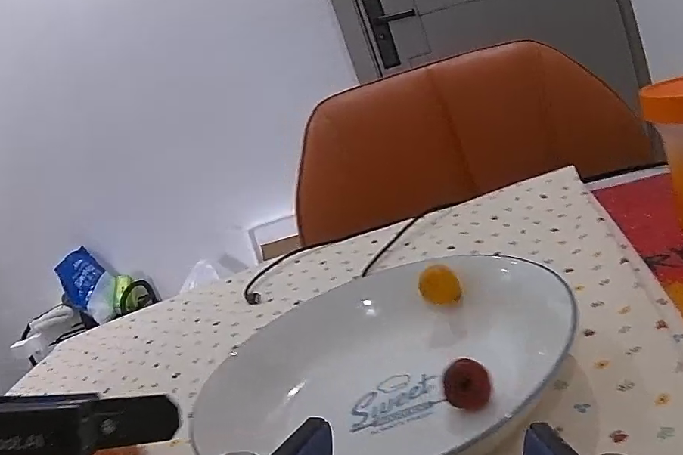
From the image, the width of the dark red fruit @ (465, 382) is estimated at 2.3 centimeters.
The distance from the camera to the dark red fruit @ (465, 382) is 26.4 centimeters.
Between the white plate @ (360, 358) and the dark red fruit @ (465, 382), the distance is 10.2 centimeters.
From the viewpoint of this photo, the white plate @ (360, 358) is 34.7 centimeters away.
